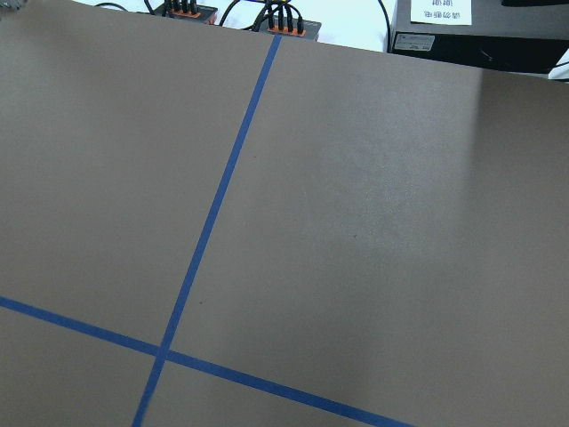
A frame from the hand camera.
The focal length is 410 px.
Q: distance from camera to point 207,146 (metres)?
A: 0.477 metres
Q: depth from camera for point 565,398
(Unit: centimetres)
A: 36.1 centimetres
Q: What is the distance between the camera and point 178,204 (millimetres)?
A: 456 millimetres
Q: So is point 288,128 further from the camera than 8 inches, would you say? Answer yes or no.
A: yes
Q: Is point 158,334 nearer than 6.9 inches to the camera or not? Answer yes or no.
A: no
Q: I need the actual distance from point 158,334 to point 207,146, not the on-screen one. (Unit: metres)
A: 0.213 metres
